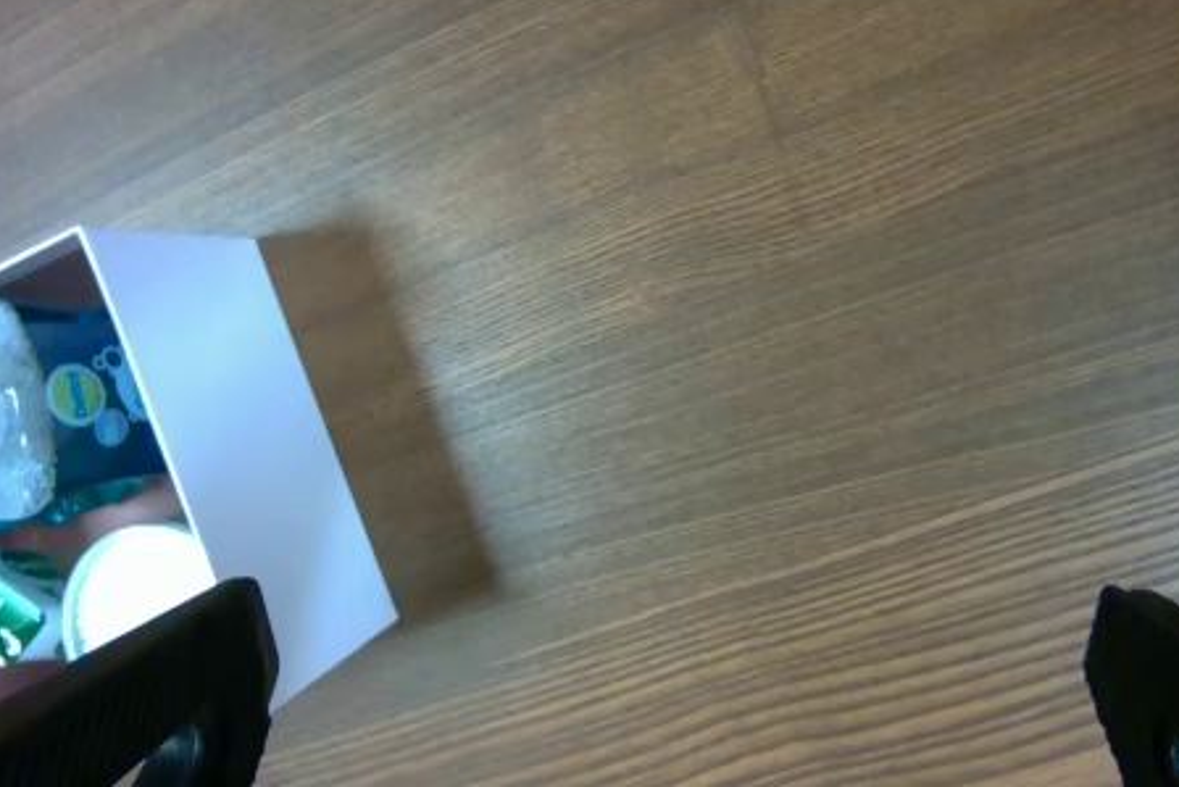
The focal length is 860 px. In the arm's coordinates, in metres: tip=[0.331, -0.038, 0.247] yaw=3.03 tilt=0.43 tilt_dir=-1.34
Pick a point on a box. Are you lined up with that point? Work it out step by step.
Box: at (180, 285)
Spot straight below the gripper: (802, 381)
Gap right in the picture ~ -0.244 m
Gap up in the picture ~ 0.037 m
Picture right, in the arm's axes = (cos(yaw), sin(yaw)) = (cos(3.03), sin(3.03)) = (-0.994, 0.111)
Picture up, in the arm's axes = (-sin(yaw), cos(yaw)) = (-0.111, -0.994)
Move = gap right * picture right + gap up * picture up = -0.244 * (-0.994, 0.111) + 0.037 * (-0.111, -0.994) = (0.238, -0.064) m
New position = tip + move = (0.331, -0.038) + (0.238, -0.064) = (0.569, -0.102) m
Length of the move = sqrt(0.238**2 + (-0.064)**2) = 0.246 m
Lined up (within 0.02 m)? 0.246 >= 0.02, so no
